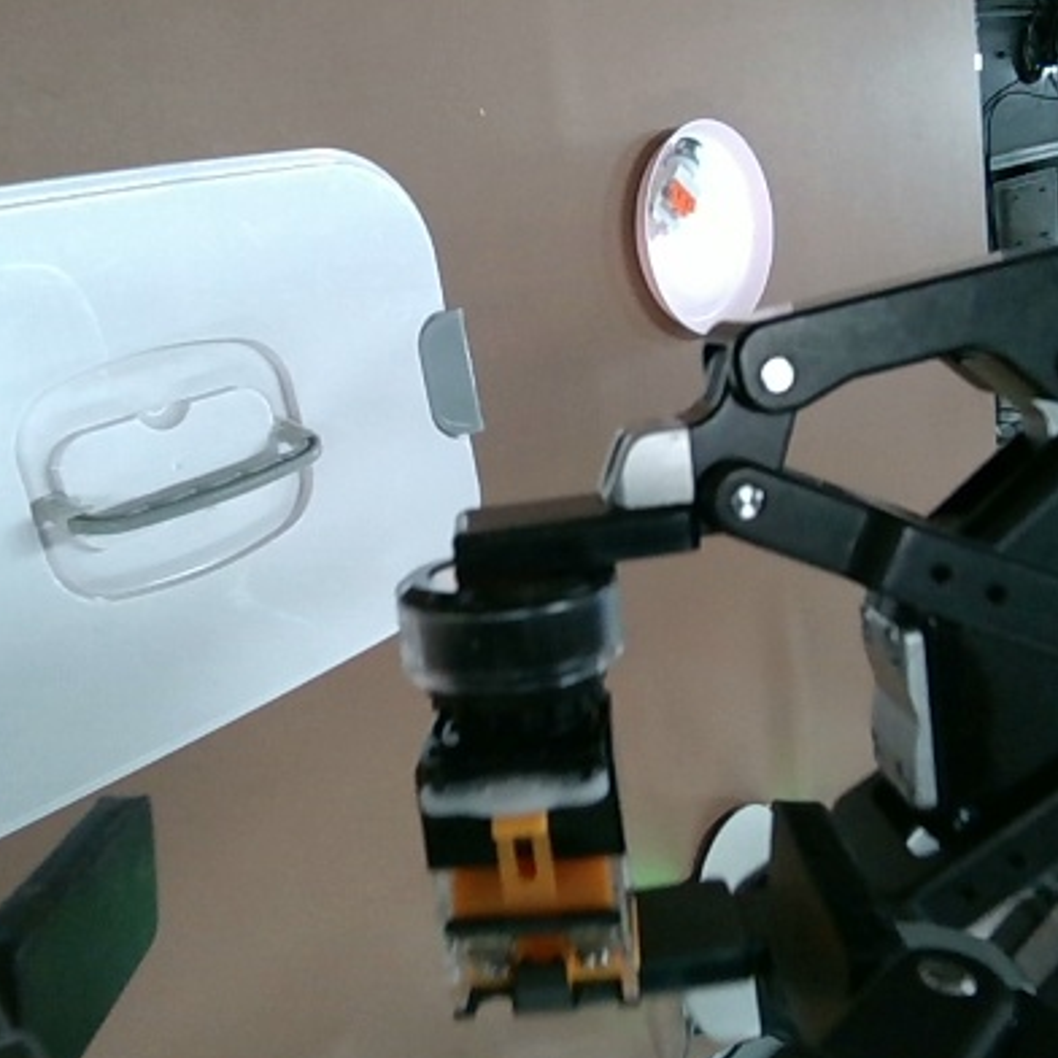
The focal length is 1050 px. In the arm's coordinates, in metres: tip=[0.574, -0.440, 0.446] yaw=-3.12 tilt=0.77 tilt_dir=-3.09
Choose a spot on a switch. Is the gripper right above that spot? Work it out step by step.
Switch: pixel (519, 819)
Spot straight below the gripper: (460, 857)
Error right in the image ≈ -0.005 m (measured parallel to the ground, though from here the point appears right of the landing spot)
Error up in the image ≈ 0.013 m
Image right, in the arm's axes = (cos(yaw), sin(yaw)) = (cos(-3.12), sin(-3.12)) = (-1.000, -0.022)
Image up, in the arm's axes = (-sin(yaw), cos(yaw)) = (0.022, -1.000)
Move = error right × image right + error up × image up = -0.005 × (-1.000, -0.022) + 0.013 × (0.022, -1.000) = (0.005, -0.013) m
Target = tip + move = (0.574, -0.440) + (0.005, -0.013) = (0.579, -0.453) m
Length of the move = √(0.005² + (-0.013)²) = 0.014 m
Lined up (within 0.02 m)? 0.014 < 0.02, so yes
